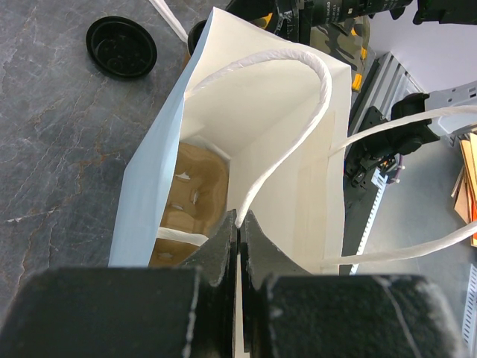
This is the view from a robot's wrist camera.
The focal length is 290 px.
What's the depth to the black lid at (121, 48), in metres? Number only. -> 0.408
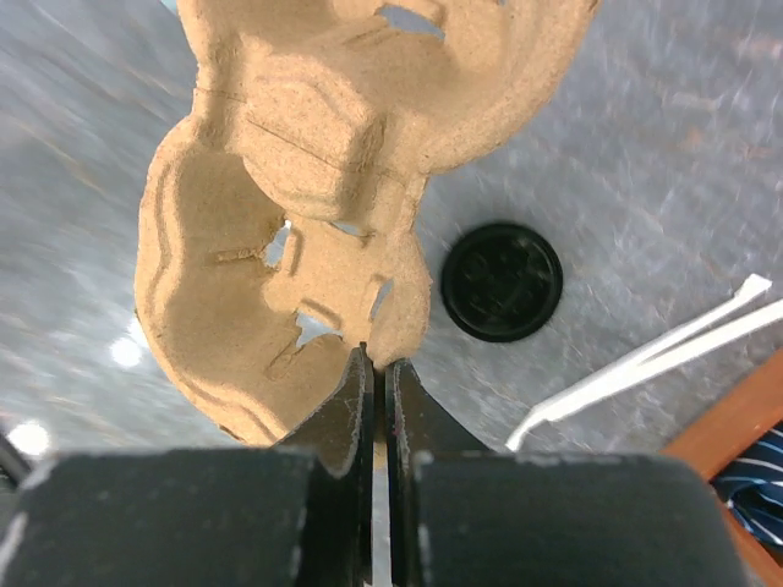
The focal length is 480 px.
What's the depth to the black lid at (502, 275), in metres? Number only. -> 0.366
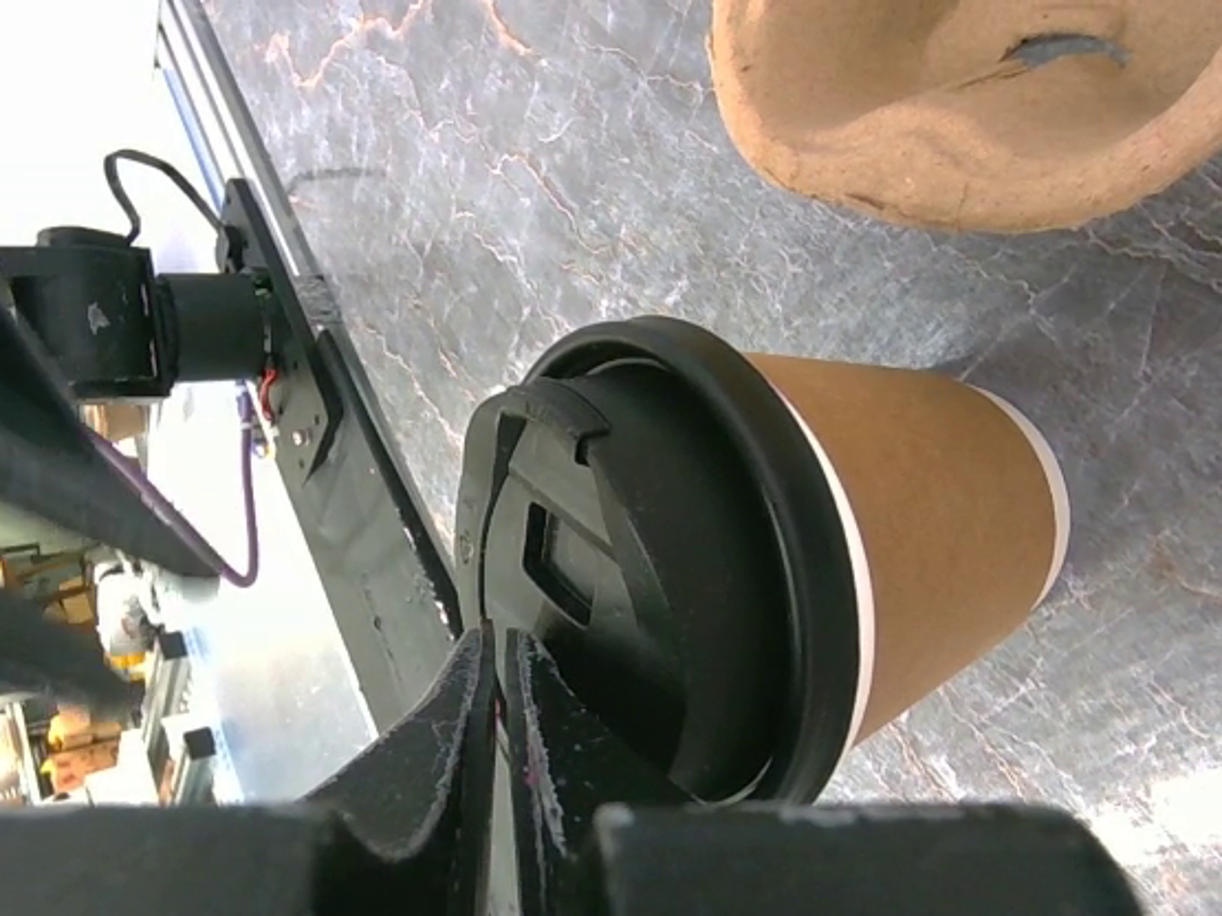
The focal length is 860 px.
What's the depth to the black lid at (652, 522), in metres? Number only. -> 0.112
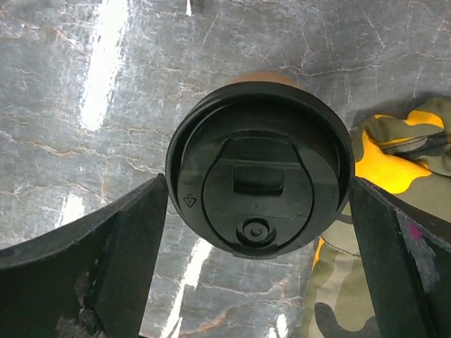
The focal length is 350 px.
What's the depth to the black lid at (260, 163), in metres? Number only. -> 0.145
